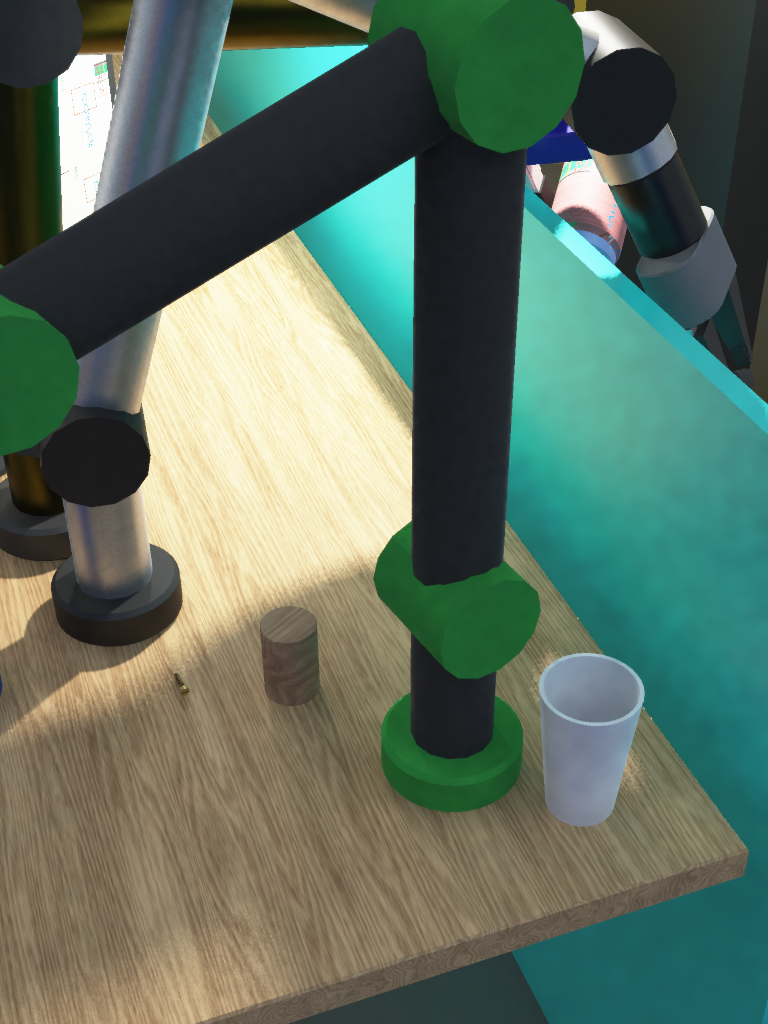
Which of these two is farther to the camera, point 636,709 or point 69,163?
point 69,163

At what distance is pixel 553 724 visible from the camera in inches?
37.02

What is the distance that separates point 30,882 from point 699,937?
0.559 m

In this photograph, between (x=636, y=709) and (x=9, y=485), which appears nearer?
(x=636, y=709)

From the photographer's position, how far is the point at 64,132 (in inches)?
53.70

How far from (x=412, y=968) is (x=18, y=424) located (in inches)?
17.40

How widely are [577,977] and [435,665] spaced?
26.93 inches

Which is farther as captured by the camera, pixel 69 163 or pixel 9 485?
pixel 69 163

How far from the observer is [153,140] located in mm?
932

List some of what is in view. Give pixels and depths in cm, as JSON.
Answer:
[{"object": "cup", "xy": [582, 746], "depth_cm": 93.7}]

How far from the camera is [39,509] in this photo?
1232 mm

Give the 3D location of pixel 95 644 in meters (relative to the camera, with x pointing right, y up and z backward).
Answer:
(-0.234, -0.107, -1.146)

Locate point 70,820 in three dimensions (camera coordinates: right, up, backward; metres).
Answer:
(-0.222, -0.219, -1.003)

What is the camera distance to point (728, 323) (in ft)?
3.916

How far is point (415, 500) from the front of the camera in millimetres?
889

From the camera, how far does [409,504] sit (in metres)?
1.305

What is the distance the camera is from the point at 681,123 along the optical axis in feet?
6.540

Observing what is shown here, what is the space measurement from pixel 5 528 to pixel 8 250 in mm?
258
